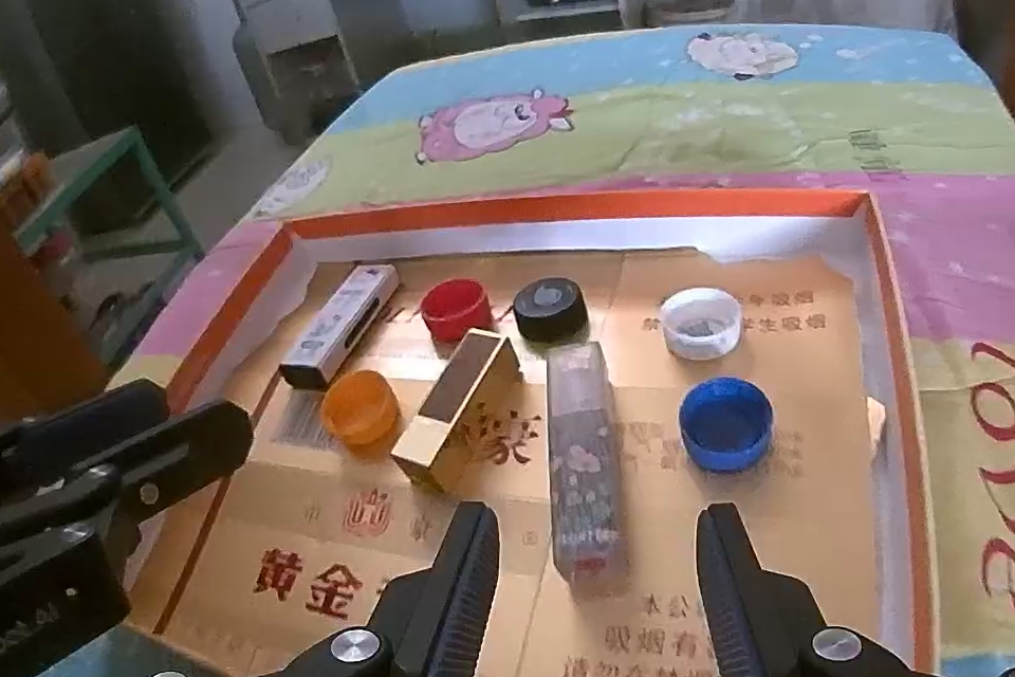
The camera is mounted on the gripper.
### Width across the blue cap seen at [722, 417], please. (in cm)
I'd estimate 3.1 centimetres.

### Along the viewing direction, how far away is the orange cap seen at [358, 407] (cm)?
I'd estimate 24.2 centimetres.

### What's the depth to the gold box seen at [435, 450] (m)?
0.213 metres or so.

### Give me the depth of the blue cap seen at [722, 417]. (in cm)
Looks like 21.5 centimetres.

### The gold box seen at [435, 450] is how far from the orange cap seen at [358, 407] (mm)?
approx 49 millimetres

